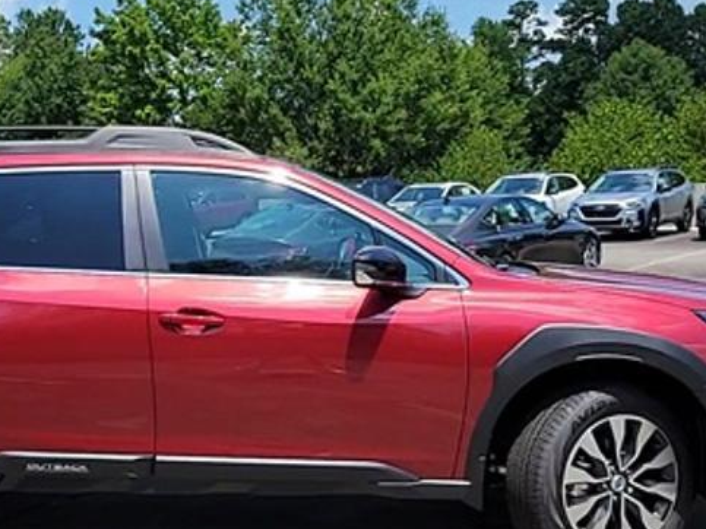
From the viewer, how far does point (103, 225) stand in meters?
4.86

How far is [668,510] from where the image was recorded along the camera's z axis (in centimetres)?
483

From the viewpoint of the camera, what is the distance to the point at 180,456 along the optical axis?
185 inches

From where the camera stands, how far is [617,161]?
4953 centimetres

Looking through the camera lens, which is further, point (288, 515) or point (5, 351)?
point (288, 515)

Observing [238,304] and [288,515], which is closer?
[238,304]

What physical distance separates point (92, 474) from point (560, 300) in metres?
2.01

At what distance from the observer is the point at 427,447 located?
4733mm

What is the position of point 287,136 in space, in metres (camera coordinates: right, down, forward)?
(-3.22, -6.20, 57.96)

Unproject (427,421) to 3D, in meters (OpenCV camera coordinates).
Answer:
(0.29, 0.62, 4.72)

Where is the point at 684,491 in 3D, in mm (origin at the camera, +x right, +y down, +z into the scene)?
(1324, 914, 4865)

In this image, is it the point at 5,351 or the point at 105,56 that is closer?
the point at 5,351

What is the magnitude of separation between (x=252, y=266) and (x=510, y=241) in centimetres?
1373

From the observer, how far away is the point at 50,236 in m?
4.86

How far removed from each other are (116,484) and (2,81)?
74.1 metres

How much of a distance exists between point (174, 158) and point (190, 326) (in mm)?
775

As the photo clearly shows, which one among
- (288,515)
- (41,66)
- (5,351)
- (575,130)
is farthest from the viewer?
(41,66)

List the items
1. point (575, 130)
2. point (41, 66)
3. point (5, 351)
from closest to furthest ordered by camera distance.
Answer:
point (5, 351) → point (575, 130) → point (41, 66)

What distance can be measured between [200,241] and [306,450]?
38.0 inches

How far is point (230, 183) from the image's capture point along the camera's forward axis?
4.94 meters

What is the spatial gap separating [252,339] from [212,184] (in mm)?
712

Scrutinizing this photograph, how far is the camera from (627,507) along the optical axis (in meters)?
4.78

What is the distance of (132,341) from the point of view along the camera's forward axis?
184 inches
